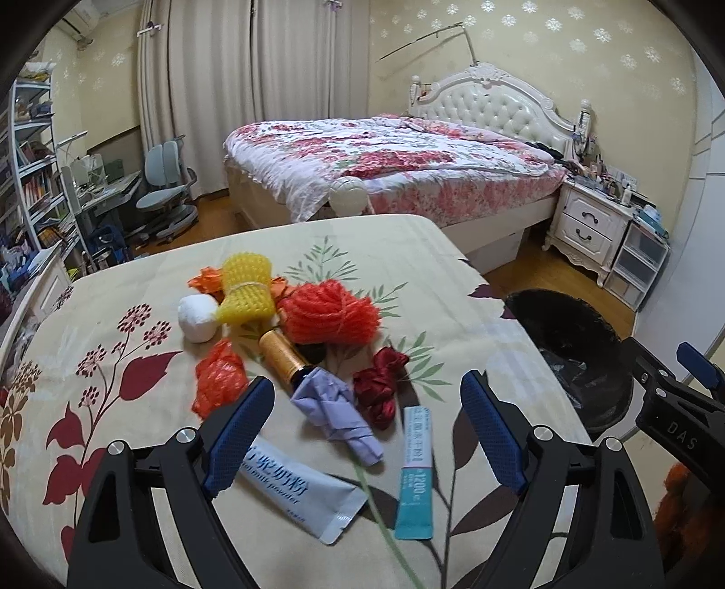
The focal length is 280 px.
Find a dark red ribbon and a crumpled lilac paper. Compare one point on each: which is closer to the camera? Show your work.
Dark red ribbon: pixel (380, 386), depth ~ 18.9 cm
Crumpled lilac paper: pixel (335, 414), depth ~ 16.7 cm
Compare the depths: 16.7 < 18.9
Closer: crumpled lilac paper
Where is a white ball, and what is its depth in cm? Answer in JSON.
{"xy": [197, 318], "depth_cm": 21.7}
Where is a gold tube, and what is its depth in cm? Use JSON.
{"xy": [284, 355], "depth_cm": 20.6}
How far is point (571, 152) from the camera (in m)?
1.404
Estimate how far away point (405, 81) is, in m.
2.380
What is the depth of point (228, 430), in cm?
7.5
